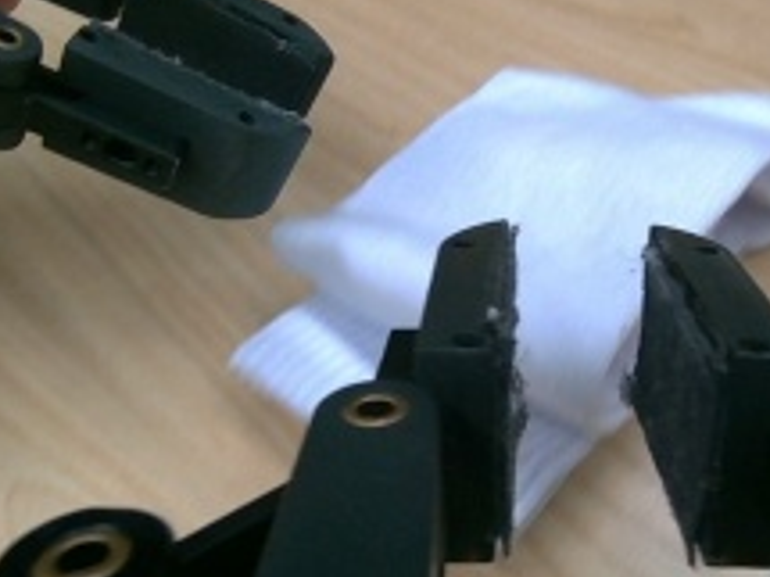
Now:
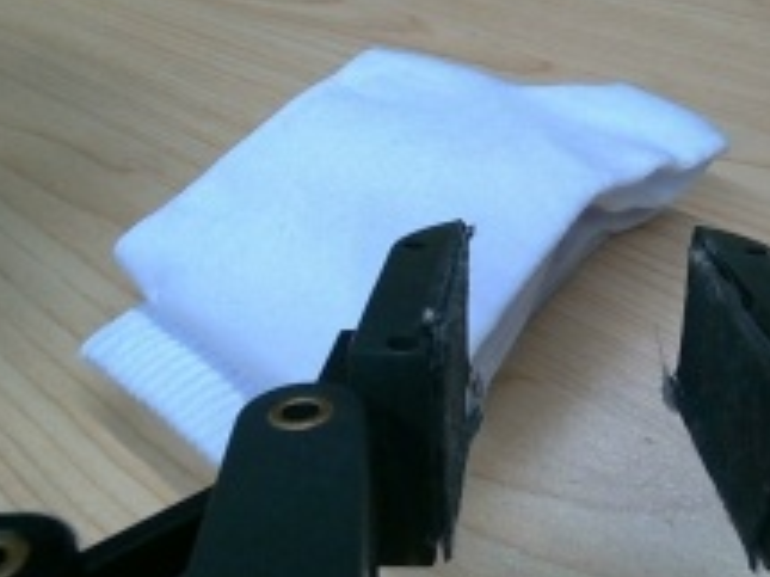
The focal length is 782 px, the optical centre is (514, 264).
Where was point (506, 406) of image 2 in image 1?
out of view
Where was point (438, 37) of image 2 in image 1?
[707, 40]
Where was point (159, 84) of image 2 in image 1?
[424, 51]
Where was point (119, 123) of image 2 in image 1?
[387, 86]
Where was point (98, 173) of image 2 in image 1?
[369, 134]
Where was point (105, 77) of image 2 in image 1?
[370, 37]
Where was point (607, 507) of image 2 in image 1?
out of view
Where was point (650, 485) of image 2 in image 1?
out of view
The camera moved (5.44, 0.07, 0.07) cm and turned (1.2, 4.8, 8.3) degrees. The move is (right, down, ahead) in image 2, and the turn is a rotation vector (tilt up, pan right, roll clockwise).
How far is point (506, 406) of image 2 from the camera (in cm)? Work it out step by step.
Same point in image 1: out of view, so can't triangulate
Depth by eye: about 17.0 cm
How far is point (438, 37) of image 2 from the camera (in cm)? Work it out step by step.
Same point in image 1: (707, 40)
Lens distortion: small
Corrected for the turn = (707, 40) rotated by (-1.2, -4.8, -8.3) degrees = (606, 41)
Disparity in x = 606 - 438 = 168 px
Pixels from centre = 606 - 514 = 92 px
Depth = (focal length * move right - pixels from centre * move ahead) / disparity = (782 * 5.44 - 92 * 0.07) / 168 = (4254.08 - 6.44) / 168 = 4247.64 / 168 = 25.3 cm
